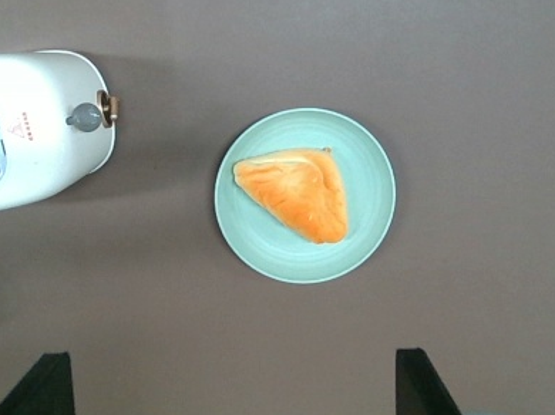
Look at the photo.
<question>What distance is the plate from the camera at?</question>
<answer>62.8 cm</answer>
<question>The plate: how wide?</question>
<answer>20.1 cm</answer>
